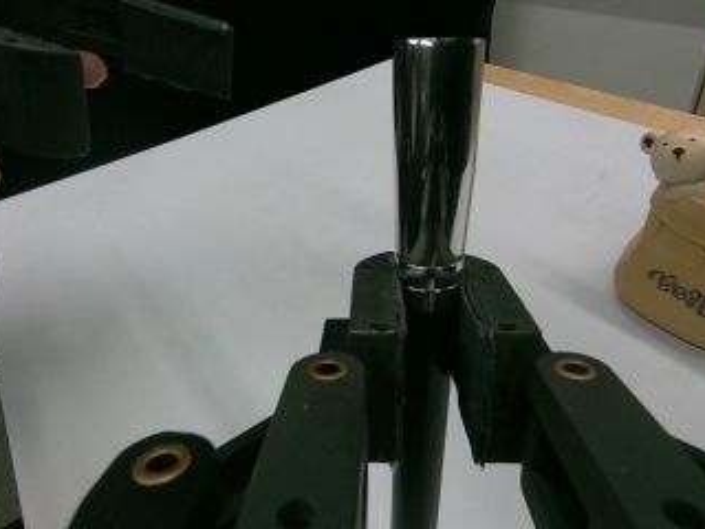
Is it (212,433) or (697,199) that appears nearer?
(697,199)

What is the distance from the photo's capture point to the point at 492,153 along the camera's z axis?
0.404 meters

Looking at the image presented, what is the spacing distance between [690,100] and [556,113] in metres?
1.138

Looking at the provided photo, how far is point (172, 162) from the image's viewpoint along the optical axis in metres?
0.469

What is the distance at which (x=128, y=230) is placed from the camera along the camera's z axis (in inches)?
15.15

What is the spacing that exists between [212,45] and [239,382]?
16.4 centimetres

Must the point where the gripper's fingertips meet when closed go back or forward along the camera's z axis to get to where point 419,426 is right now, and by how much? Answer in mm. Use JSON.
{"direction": "back", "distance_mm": 23}

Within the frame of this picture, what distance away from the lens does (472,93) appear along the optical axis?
0.231ft

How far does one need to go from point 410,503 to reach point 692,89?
61.06 inches

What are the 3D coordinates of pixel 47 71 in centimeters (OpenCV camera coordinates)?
(-6.6, -4.2, 10.8)

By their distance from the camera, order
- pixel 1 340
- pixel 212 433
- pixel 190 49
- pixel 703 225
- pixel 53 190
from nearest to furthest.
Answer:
1. pixel 190 49
2. pixel 703 225
3. pixel 212 433
4. pixel 1 340
5. pixel 53 190

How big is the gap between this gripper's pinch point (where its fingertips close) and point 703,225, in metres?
0.159

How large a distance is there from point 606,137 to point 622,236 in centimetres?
14.1

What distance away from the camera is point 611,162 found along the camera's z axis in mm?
368

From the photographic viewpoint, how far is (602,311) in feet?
0.834

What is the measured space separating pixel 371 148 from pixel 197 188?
15.7cm

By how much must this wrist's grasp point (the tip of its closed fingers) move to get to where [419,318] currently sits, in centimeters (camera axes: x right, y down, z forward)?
(-0.4, 0.3, -2.6)

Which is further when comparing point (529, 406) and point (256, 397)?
point (256, 397)

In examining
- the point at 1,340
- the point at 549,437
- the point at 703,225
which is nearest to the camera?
the point at 549,437

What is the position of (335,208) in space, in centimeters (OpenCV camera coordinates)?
(-1.2, -4.3, 37.0)

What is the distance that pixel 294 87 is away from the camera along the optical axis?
1.293 meters

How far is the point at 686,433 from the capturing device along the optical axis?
0.197 metres

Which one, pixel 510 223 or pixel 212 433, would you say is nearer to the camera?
pixel 212 433

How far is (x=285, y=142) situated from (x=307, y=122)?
0.150ft

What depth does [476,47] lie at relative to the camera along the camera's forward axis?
2.65 inches

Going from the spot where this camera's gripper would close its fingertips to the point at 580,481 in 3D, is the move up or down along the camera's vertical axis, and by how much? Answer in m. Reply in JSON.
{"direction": "down", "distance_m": 0.018}

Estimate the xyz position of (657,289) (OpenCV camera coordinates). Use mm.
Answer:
(150, 12, 225)
